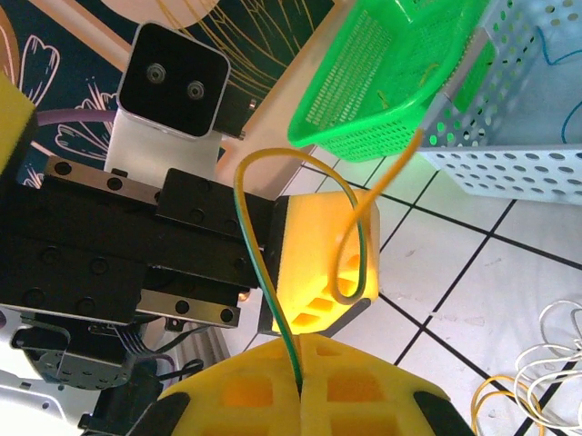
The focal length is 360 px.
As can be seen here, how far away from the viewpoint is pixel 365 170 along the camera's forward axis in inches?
19.83

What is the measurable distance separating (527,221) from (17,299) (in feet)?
1.096

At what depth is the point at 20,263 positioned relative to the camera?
12.1 centimetres

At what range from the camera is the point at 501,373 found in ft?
0.811

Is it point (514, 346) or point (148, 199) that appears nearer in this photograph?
point (148, 199)

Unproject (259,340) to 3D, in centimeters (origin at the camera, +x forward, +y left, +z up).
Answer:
(47.4, 4.1, -15.7)

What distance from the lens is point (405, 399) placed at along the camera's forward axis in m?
0.061

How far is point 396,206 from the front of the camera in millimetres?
417

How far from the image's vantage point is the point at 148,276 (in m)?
0.152

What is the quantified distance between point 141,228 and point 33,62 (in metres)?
0.570

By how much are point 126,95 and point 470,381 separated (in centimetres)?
28.5

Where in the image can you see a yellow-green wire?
[238,204]

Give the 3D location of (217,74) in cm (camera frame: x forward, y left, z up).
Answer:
(16.9, 3.5, 7.0)

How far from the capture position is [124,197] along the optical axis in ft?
0.502

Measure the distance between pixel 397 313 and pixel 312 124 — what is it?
315 mm

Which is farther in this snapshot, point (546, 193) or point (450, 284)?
point (450, 284)

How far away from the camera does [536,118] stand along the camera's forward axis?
13.13 inches

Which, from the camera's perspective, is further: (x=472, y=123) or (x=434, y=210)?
(x=434, y=210)
